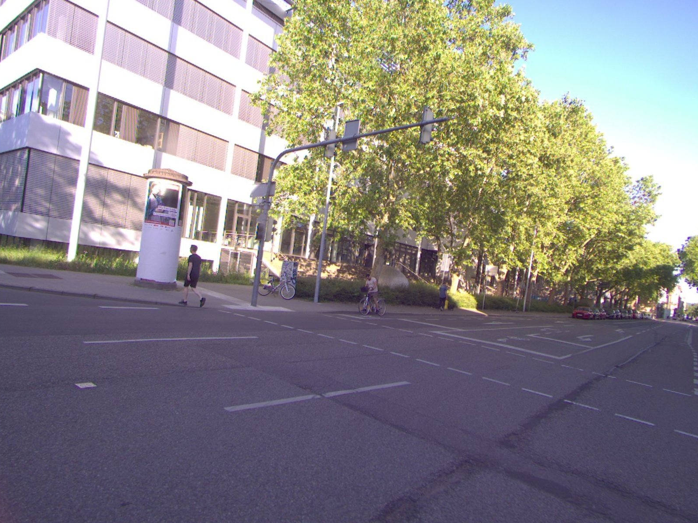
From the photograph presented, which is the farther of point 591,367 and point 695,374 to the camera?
point 695,374

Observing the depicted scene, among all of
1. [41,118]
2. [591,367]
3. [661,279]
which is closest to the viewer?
[591,367]

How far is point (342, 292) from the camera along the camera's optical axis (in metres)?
20.7

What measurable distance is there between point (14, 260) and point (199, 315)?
1058 centimetres

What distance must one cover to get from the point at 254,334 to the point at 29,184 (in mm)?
19430

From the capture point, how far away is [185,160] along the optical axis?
1089 inches

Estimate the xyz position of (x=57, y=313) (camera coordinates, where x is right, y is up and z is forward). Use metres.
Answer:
(-5.79, -1.00, 8.68)

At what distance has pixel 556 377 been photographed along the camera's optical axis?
28.8 ft

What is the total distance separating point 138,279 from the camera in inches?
614

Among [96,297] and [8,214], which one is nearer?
[96,297]

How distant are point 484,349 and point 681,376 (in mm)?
5640

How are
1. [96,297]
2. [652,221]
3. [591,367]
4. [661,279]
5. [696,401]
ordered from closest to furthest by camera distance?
[696,401], [591,367], [96,297], [652,221], [661,279]

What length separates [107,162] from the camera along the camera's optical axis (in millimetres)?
24260

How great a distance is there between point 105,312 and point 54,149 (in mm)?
17122

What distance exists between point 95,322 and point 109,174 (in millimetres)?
19418

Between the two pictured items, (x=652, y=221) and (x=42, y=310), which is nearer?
(x=42, y=310)

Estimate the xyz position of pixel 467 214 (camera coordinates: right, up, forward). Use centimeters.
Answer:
(795, 303, 2867)

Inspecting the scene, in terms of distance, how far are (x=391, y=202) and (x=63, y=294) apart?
47.8 ft

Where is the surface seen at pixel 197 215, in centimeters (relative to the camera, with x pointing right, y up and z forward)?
(-1026, 301, 2955)

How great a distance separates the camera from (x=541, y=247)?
45718 millimetres

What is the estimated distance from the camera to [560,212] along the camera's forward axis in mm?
34764

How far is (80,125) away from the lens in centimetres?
2339

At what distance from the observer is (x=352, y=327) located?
41.0 ft
